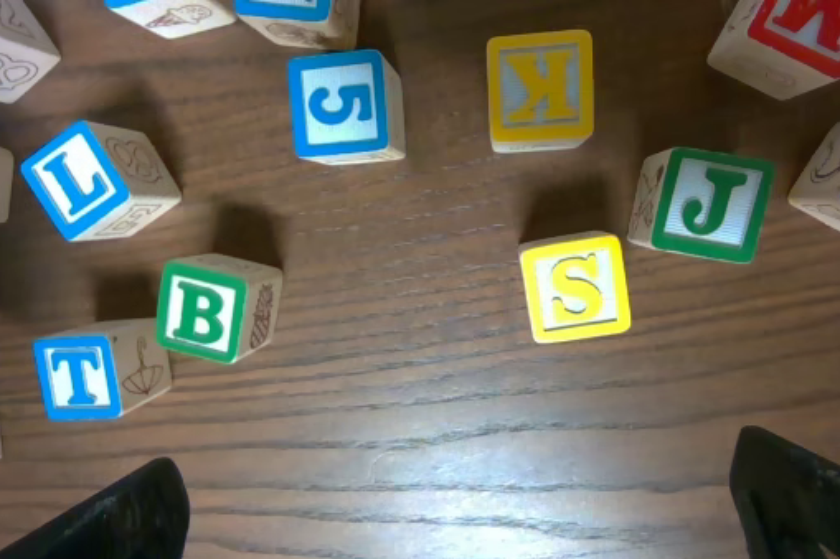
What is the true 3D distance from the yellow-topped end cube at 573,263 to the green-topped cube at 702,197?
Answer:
41 millimetres
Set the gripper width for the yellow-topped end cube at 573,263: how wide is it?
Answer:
29 millimetres
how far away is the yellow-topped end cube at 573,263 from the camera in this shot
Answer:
161 millimetres
